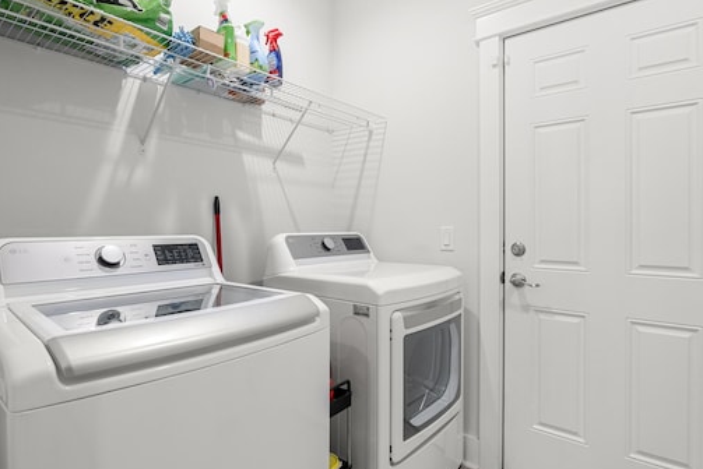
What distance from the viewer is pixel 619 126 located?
1.65 m

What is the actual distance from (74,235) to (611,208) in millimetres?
2051

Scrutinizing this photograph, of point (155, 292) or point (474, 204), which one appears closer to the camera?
point (155, 292)

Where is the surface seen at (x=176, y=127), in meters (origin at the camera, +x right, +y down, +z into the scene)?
(-0.76, -0.46, 1.76)

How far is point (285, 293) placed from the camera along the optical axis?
1276mm

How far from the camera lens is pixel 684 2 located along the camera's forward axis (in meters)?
1.51

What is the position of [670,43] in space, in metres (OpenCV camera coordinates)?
(1.20, -0.72, 1.54)

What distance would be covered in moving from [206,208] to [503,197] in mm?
1382

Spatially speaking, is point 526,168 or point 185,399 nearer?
point 185,399

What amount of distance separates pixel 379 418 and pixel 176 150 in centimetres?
135

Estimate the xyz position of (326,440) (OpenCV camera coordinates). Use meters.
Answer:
(-0.08, 0.61, 1.26)

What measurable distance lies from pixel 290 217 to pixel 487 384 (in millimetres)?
1298

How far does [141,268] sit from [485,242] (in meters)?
1.46

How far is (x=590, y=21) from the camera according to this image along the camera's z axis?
1.69 m

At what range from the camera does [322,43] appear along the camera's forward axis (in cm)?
251

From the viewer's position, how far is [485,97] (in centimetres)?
194

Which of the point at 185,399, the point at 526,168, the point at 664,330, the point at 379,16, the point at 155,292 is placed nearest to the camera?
the point at 185,399

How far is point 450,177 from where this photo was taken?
2.10 meters

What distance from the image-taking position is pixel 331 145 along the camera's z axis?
2.55 m

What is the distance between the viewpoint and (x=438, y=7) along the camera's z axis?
2123mm

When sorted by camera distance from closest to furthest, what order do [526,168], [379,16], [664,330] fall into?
[664,330], [526,168], [379,16]

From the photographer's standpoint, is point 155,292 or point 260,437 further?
point 155,292

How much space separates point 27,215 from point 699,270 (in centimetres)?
235
